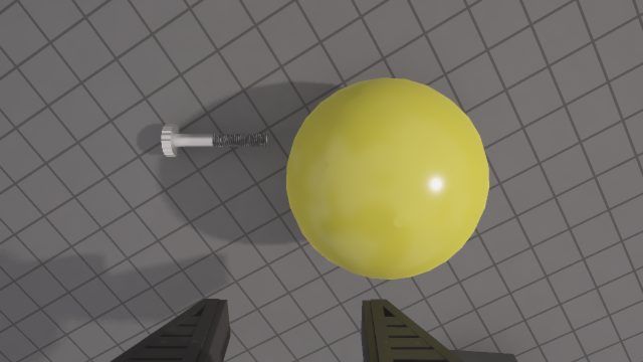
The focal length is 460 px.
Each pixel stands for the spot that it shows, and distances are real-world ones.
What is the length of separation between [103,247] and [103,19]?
0.091 metres

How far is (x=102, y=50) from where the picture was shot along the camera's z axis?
0.537 feet

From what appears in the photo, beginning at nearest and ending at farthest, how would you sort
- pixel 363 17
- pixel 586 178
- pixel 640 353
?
pixel 363 17
pixel 586 178
pixel 640 353

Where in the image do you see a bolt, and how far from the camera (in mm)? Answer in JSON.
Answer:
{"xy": [216, 140], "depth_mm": 167}

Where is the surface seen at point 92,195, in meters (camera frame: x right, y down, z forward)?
(-0.091, 0.006, 0.183)

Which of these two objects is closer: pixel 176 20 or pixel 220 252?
pixel 176 20

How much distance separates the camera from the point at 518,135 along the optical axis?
173mm

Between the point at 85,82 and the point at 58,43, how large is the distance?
0.015 m

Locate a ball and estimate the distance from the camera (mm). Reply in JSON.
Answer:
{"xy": [387, 178], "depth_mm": 115}

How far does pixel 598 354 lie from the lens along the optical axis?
0.210m

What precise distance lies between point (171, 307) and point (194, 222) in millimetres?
44

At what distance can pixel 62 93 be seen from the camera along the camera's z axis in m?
0.169

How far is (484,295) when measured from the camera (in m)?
0.199

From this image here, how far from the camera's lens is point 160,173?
18.0 centimetres

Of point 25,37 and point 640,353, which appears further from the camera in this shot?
point 640,353

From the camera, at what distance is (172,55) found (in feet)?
0.538

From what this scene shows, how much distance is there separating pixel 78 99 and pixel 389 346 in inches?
5.49

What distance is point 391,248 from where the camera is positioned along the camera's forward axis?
0.398 ft

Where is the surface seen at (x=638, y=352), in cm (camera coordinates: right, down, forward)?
(14.4, 7.8, 20.9)
